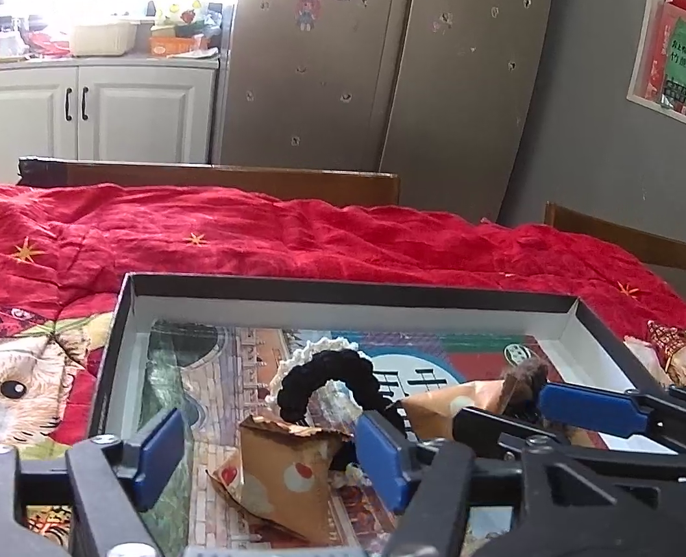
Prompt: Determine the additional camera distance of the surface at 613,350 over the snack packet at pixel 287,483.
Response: about 14.4 centimetres

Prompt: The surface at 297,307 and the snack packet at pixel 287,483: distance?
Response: about 13.5 centimetres

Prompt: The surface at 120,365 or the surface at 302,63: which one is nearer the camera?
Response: the surface at 120,365

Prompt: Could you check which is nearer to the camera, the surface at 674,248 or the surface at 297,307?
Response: the surface at 297,307

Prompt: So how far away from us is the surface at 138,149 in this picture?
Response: about 147.7 centimetres

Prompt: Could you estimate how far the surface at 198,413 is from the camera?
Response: about 21.5 centimetres

